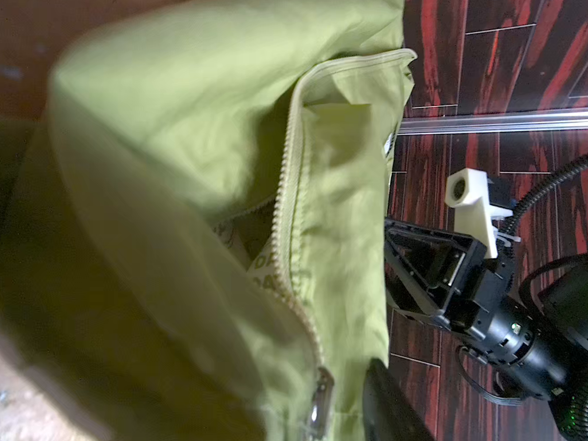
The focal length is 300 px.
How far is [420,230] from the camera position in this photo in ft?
0.794

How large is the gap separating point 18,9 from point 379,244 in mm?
159

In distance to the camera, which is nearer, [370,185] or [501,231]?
[370,185]

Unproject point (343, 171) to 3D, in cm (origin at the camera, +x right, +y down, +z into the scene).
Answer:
(2.5, -2.3, 14.8)

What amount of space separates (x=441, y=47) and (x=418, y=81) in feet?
0.361

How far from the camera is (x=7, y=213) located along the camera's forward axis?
0.333 feet

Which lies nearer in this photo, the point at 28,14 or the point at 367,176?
the point at 28,14

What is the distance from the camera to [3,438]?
0.107 metres

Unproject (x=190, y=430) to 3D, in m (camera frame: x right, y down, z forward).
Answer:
(-0.031, 0.059, 0.094)

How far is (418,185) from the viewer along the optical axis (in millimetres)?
812

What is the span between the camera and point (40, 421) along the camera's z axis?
0.381 feet

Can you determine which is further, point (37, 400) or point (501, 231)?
point (501, 231)

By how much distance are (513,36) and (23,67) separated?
72.3 centimetres

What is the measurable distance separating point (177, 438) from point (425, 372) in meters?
0.738

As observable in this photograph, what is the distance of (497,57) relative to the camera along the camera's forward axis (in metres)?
0.590

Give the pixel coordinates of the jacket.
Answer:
(185, 121)

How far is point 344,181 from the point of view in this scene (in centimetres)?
14.7

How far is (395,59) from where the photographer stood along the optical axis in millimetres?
354
